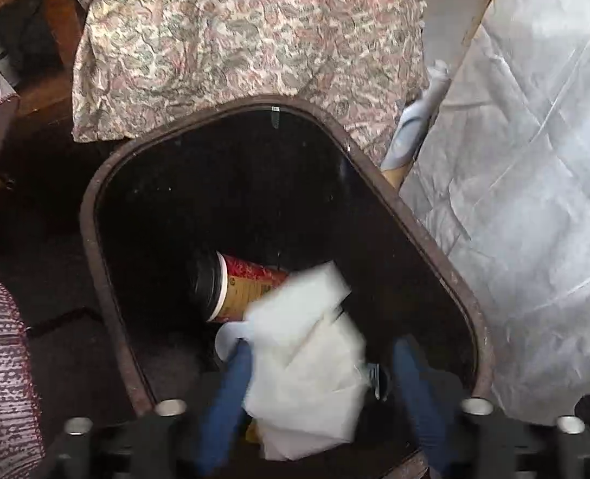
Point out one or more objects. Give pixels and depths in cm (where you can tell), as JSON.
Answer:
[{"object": "crumpled white tissue", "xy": [307, 360]}, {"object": "paisley cloth", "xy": [243, 14], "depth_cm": 38.6}, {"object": "dark brown trash bin", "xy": [442, 274], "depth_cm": 19.2}]

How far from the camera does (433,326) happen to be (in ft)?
0.70

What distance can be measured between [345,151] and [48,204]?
696 mm

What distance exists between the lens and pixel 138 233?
0.27m

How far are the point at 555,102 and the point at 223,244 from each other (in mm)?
375

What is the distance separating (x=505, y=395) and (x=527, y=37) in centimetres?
43.6

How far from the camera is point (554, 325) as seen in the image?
0.27m

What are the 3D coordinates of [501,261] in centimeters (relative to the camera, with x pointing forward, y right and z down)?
(32.9, 23.6, 2.3)

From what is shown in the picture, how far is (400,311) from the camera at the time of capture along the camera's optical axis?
9.82 inches

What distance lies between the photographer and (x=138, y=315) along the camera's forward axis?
212 mm

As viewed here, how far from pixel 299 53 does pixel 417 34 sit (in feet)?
0.74

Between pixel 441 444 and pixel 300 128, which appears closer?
pixel 441 444

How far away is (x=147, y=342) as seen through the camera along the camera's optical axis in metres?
0.20

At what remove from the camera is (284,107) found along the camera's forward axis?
0.26m

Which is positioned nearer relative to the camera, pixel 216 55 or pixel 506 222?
pixel 506 222

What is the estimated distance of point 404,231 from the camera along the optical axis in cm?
21.0

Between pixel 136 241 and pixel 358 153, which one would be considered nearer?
pixel 358 153

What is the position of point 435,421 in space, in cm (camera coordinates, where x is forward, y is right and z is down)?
(7.0, 3.5, 4.6)
